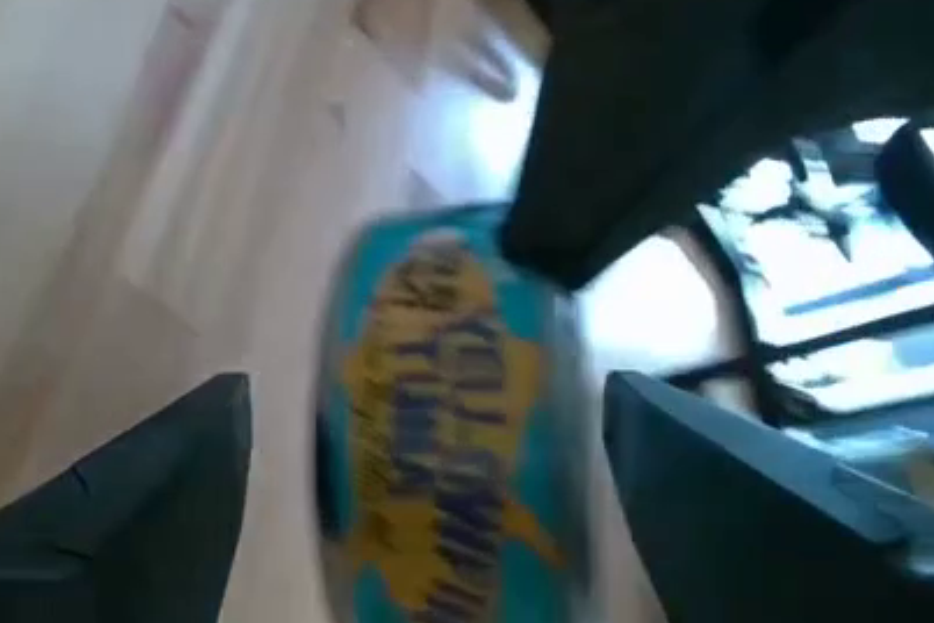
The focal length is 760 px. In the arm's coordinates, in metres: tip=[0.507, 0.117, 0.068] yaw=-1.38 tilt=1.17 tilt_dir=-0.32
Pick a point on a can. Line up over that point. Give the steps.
Can: at (458, 445)
Where the gripper would land: (440, 402)
Error right in the image ~ -0.008 m (as if seen from straight overhead; perspective puts the point's pixel right of the landing spot)
Error up in the image ~ -0.011 m
Image right, in the arm's axes = (cos(yaw), sin(yaw)) = (cos(-1.38), sin(-1.38)) = (0.190, -0.982)
Image up, in the arm's axes = (-sin(yaw), cos(yaw)) = (0.982, 0.190)
Move = error right * image right + error up * image up = -0.008 * (0.190, -0.982) + (-0.011) * (0.982, 0.190) = (-0.012, 0.006) m
New position = tip + move = (0.507, 0.117) + (-0.012, 0.006) = (0.495, 0.123) m
Length of the move = sqrt((-0.012)**2 + 0.006**2) = 0.013 m
Lined up before moving (within 0.02 m)? 0.013 < 0.02, so yes
